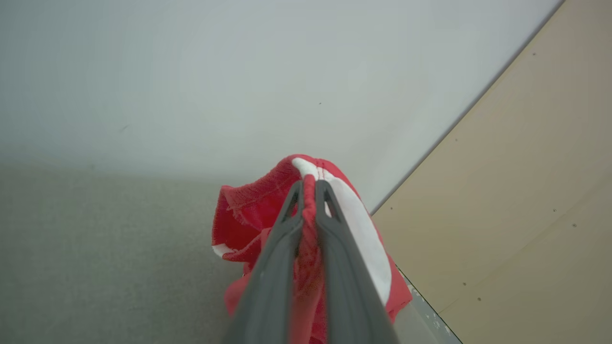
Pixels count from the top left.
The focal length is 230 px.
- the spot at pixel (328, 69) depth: 55.1 cm
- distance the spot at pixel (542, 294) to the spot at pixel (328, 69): 85.9 cm
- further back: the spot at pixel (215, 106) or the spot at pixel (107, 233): The spot at pixel (215, 106)
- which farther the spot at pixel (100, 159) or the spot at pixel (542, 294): The spot at pixel (542, 294)
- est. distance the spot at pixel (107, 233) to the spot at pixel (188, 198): 12.8 cm
